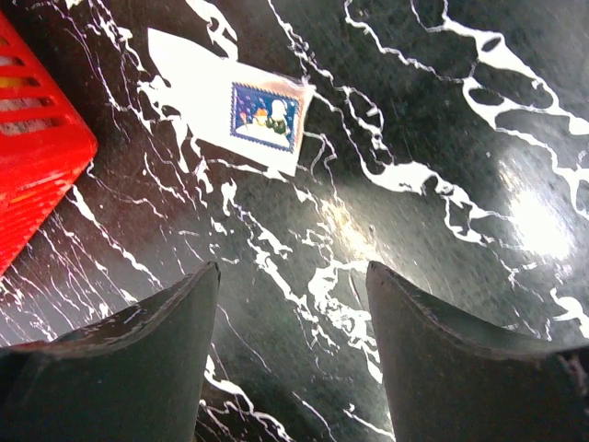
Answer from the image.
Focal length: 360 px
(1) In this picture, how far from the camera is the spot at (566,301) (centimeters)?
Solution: about 17 cm
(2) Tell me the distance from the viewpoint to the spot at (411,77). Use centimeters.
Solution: about 16 cm
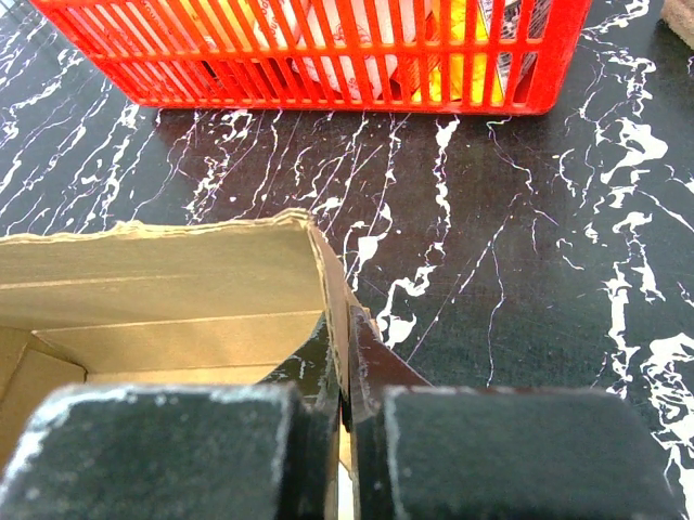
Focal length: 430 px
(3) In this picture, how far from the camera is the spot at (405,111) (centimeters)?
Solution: about 32 cm
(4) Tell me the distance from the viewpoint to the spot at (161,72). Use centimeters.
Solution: about 35 cm
